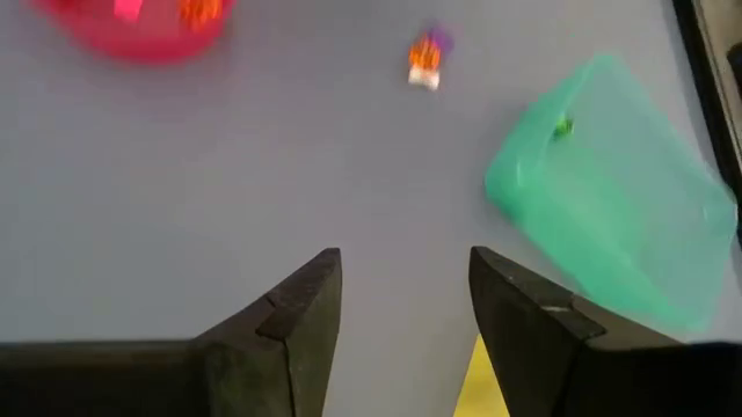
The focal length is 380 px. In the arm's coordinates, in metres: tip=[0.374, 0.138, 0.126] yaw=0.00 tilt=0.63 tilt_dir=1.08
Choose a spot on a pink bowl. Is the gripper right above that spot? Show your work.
Pink bowl: at (153, 39)
Going straight down, the gripper lands at: (316, 274)
Offset right in the picture ≈ -0.099 m
Offset up in the picture ≈ 0.127 m
Picture right, in the arm's axes = (cos(yaw), sin(yaw)) = (cos(0.00), sin(0.00)) = (1.000, 0.000)
Picture up, in the arm's axes = (-sin(yaw), cos(yaw)) = (0.000, 1.000)
Move = offset right * picture right + offset up * picture up = -0.099 * (1.000, 0.000) + 0.127 * (0.000, 1.000) = (-0.099, 0.127) m
Target = tip + move = (0.374, 0.138) + (-0.099, 0.127) = (0.275, 0.265) m
Length of the move = sqrt((-0.099)^2 + 0.127^2) = 0.161 m
Lined up (within 0.02 m)? 0.161 >= 0.02, so no
